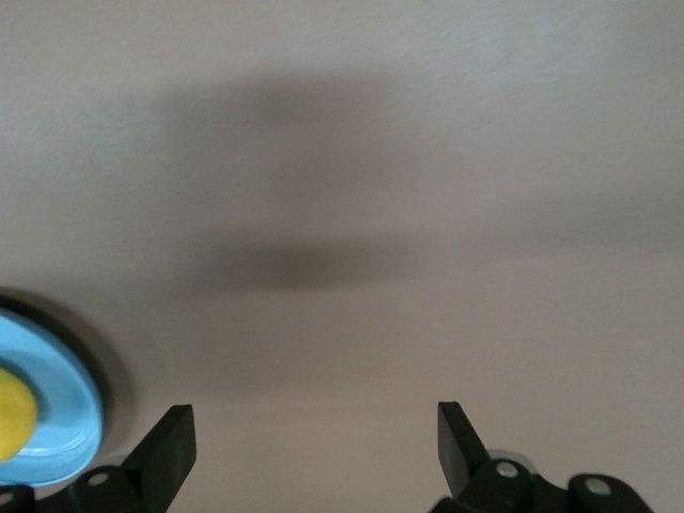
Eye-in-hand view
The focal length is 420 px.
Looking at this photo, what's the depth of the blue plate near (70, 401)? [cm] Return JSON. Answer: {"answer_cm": 36.5}
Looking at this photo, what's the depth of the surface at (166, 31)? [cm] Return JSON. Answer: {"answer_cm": 25.4}
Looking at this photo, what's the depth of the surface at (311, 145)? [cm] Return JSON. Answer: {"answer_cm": 27.5}
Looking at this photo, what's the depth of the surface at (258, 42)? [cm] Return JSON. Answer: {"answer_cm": 25.3}
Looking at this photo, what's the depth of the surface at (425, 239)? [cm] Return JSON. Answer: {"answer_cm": 29.5}
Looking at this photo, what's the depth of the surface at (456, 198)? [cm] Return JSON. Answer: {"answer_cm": 28.1}
